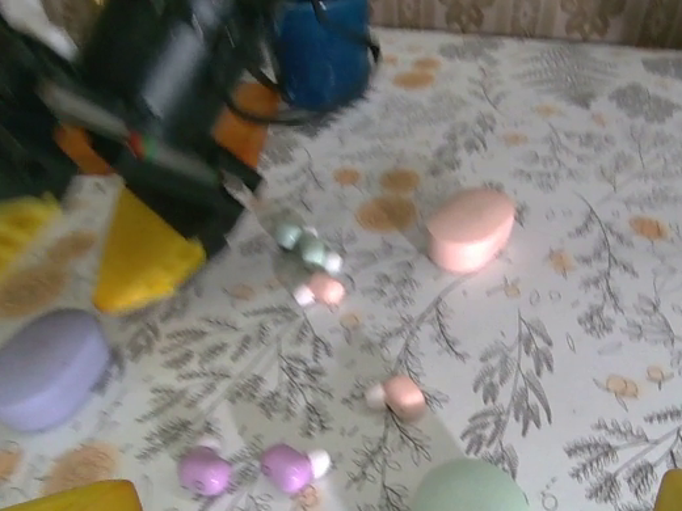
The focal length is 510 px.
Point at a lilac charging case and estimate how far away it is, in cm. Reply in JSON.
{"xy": [37, 380], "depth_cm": 21.7}
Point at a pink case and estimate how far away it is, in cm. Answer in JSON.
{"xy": [468, 229], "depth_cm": 27.9}
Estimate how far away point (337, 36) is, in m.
0.398
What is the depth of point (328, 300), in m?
0.272
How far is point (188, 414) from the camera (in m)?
0.233
